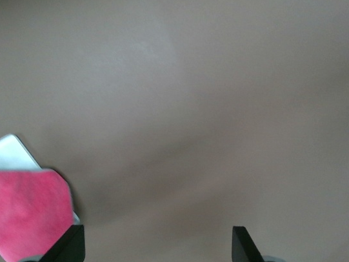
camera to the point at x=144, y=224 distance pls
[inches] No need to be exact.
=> 23 inches
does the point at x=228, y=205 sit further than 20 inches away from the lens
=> Yes
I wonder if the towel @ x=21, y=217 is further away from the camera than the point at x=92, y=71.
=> No
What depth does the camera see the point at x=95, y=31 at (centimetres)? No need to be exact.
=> 50 centimetres
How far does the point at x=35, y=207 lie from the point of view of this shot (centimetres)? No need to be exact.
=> 46 centimetres
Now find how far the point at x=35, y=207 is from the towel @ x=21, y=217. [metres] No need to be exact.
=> 0.03 metres
